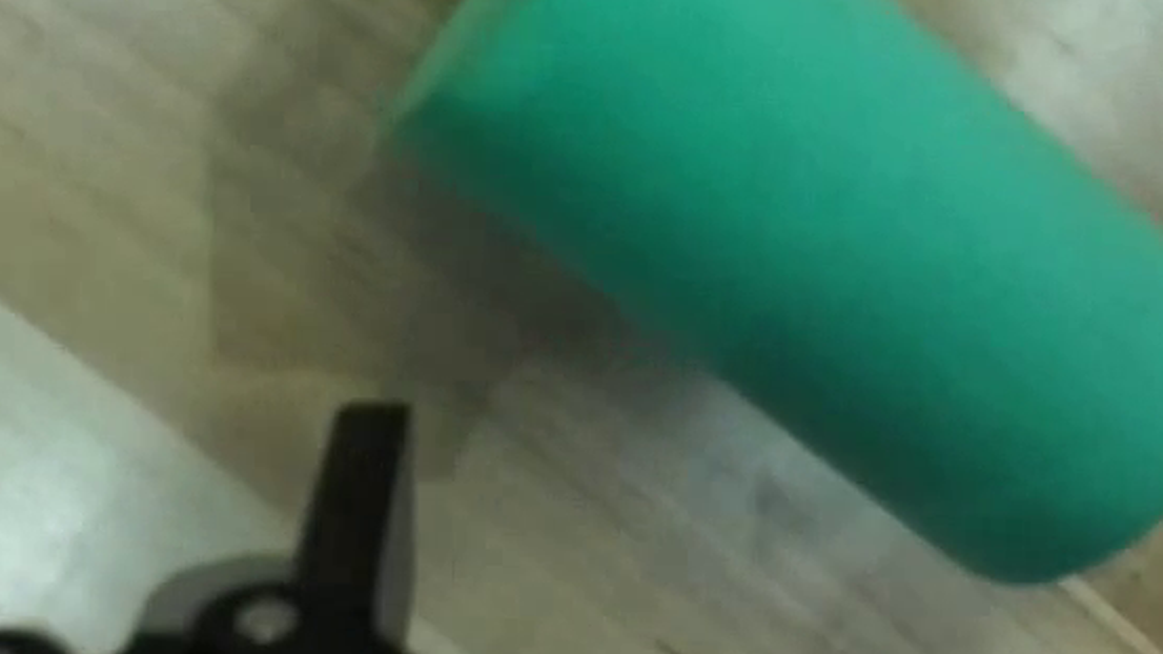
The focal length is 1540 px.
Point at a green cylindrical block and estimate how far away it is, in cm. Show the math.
Location: (697, 110)
Edges: (725, 378), (965, 66)
Size in pixels = sqrt((965 - 725)^2 + (378 - 66)^2) = 394 px
Physical size: about 3.5 cm
Depth = focal length * physical size / size in pixels = 1540 * 3.5 / 394 = 13.7 cm
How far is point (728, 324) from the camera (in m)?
0.136
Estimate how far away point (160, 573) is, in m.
0.172
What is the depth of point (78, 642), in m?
0.173
